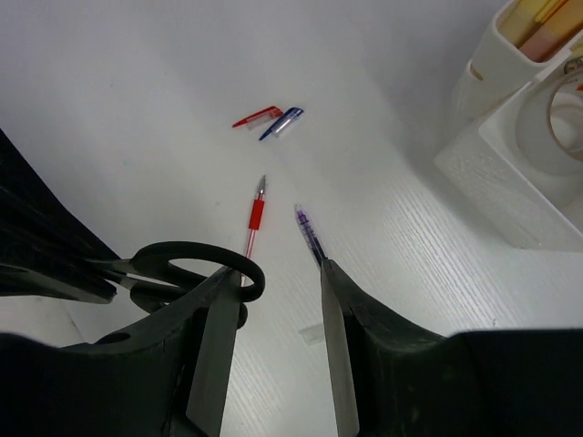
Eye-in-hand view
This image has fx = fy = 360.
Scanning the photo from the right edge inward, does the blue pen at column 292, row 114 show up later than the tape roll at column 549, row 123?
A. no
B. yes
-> B
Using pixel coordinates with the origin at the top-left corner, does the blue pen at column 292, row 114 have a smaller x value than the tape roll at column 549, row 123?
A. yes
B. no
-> A
